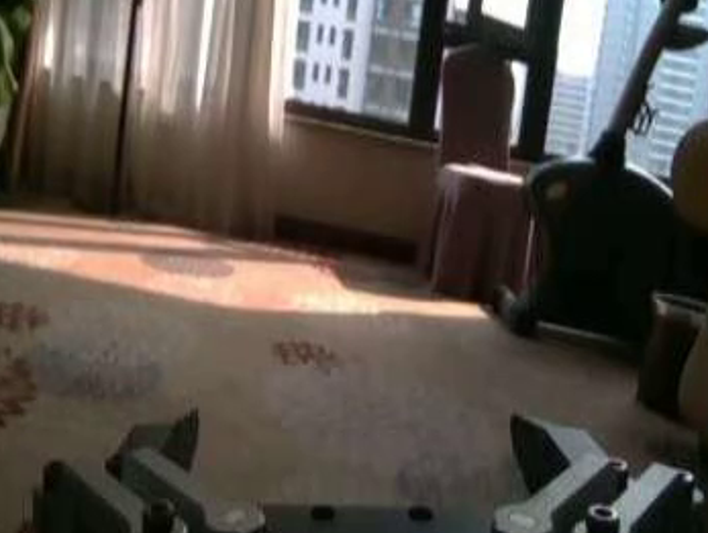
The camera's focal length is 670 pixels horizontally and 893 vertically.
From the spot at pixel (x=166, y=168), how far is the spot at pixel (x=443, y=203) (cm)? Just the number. 139.7
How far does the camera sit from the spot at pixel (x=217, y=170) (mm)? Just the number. 3240
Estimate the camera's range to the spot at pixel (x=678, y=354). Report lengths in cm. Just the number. 197.4
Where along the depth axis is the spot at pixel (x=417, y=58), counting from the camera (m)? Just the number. 3.521
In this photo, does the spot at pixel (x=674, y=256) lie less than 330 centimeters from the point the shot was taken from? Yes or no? Yes
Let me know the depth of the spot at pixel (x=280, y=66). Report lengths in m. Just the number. 3.289
